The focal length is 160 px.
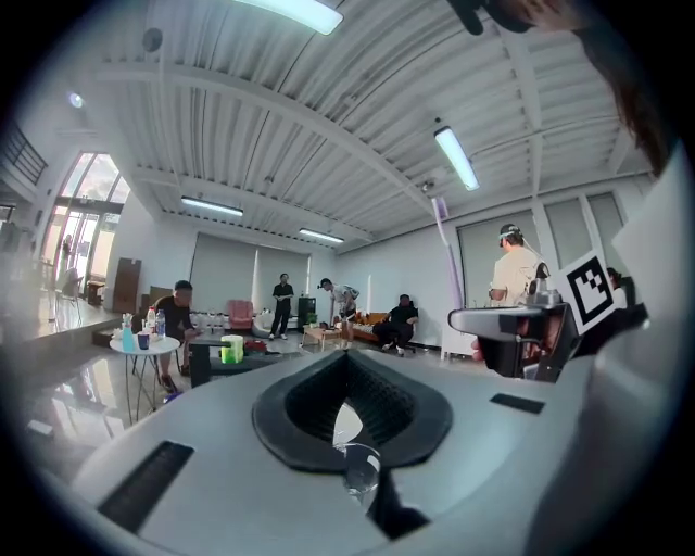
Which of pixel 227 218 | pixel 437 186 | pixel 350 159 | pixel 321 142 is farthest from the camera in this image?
pixel 227 218

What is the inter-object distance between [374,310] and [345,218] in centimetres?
250.2

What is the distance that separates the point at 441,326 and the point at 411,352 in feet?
2.875

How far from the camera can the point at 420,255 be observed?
3.670 m

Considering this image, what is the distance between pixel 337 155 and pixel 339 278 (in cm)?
400.8

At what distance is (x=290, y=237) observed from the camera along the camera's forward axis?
16.121ft

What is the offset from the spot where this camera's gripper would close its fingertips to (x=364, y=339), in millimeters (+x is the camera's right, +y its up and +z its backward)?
(405, -1479, -3539)

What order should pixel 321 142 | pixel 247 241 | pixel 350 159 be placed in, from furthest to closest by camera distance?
pixel 247 241, pixel 350 159, pixel 321 142

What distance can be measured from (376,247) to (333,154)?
9.860ft

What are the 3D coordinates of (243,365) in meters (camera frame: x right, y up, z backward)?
(-0.258, -0.231, -0.340)

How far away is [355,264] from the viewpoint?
5.106m

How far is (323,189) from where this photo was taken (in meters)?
2.703

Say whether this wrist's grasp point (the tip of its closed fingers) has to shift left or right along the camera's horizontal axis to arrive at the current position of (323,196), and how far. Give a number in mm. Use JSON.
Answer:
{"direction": "left", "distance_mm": 450}

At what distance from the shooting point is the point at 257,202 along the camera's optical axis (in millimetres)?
2698

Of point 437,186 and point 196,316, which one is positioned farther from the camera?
point 196,316

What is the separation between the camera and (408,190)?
2277 mm

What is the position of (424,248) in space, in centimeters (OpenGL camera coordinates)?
(182.8, 60.8, -362.9)

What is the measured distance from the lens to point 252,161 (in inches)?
75.53

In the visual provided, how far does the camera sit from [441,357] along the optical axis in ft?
8.125

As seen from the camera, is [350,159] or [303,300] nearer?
[350,159]

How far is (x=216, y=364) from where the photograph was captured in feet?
0.998

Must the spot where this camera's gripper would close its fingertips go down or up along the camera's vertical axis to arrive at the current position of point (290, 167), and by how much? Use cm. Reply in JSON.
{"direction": "up", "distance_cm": 164.9}

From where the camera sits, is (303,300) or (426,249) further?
(303,300)

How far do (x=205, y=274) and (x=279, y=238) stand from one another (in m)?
2.301

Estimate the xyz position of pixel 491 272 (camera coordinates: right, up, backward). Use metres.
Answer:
(2.838, 0.034, -2.597)

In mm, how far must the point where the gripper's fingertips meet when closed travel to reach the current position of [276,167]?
2815

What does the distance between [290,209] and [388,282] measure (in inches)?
115.98
